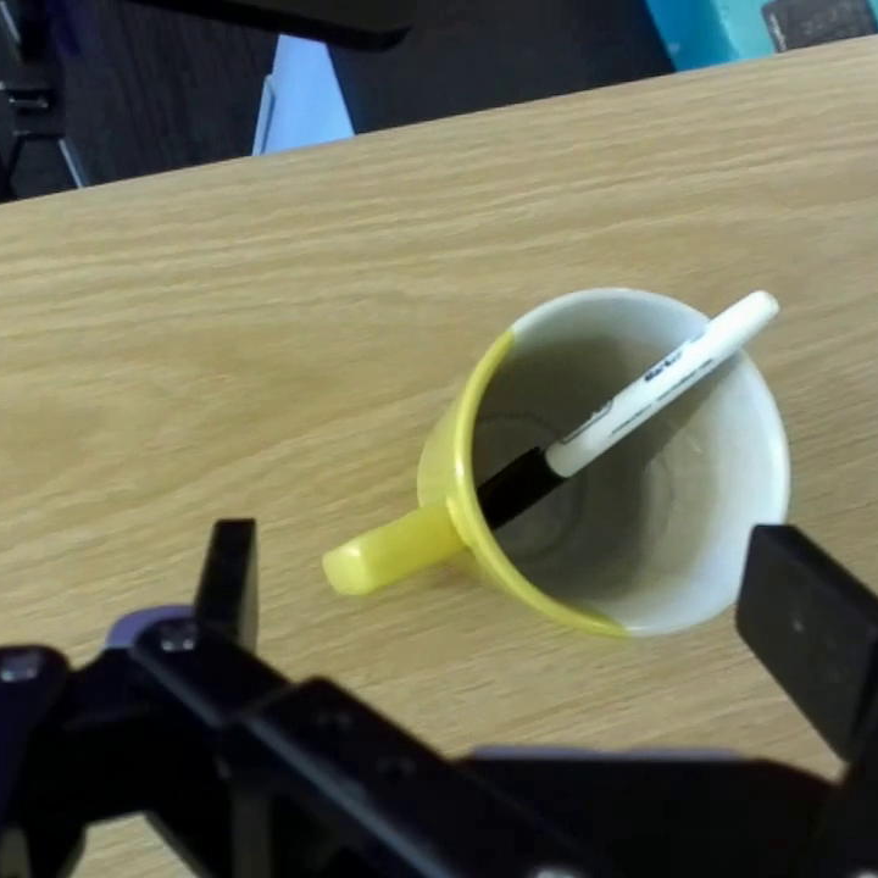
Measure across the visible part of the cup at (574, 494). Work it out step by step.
Actual span ≈ 9.6 cm
Endpoints: (454, 400), (721, 610)
Apparent span = sqrt((721 - 454)^2 + (610 - 400)^2) = 340 px
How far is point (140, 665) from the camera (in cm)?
11.1
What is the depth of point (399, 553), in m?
0.253
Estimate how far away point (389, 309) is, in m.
0.359
